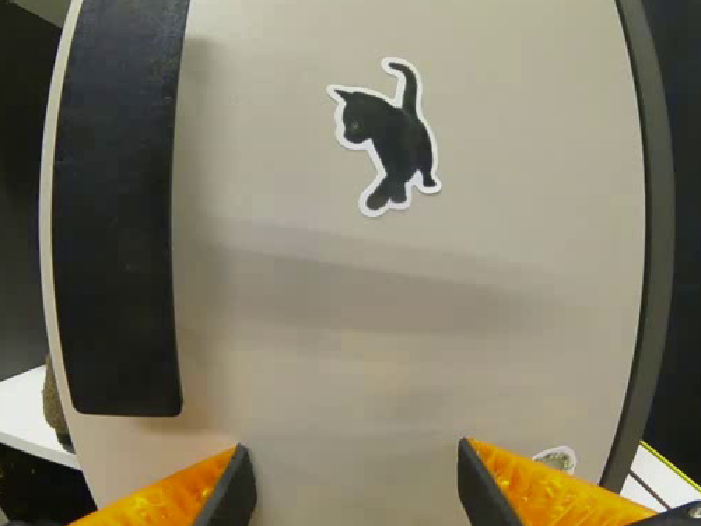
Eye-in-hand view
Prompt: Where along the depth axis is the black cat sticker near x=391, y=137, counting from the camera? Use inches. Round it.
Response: The image puts the black cat sticker near x=391, y=137 at a depth of 5 in.

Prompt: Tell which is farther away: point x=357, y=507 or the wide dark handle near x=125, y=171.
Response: Between point x=357, y=507 and the wide dark handle near x=125, y=171, the one lying at greater depth is point x=357, y=507.

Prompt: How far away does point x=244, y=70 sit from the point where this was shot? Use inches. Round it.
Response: The depth at point x=244, y=70 is 5 in.

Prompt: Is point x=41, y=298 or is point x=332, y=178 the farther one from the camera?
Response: Of point x=41, y=298 and point x=332, y=178, the one sitting further away is point x=41, y=298.

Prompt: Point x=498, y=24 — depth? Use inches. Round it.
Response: From where the picture was taken, point x=498, y=24 is about 5 in away.

